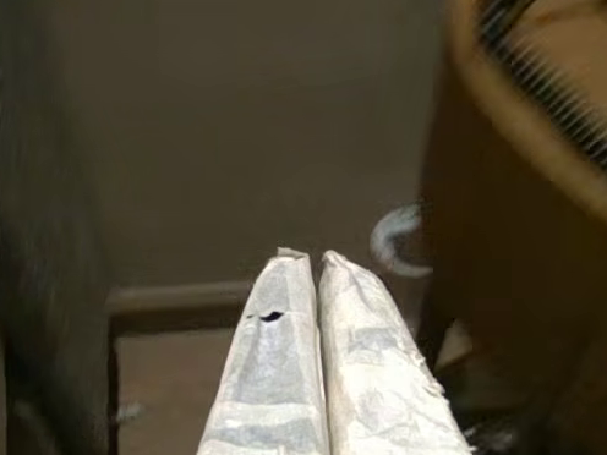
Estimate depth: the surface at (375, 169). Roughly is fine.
Around 88 cm.
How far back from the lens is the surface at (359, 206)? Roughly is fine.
Around 92 cm.
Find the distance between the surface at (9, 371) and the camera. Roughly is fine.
Around 58 cm.
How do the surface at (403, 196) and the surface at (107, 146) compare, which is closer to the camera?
The surface at (107, 146).
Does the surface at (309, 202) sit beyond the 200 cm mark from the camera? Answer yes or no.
No.
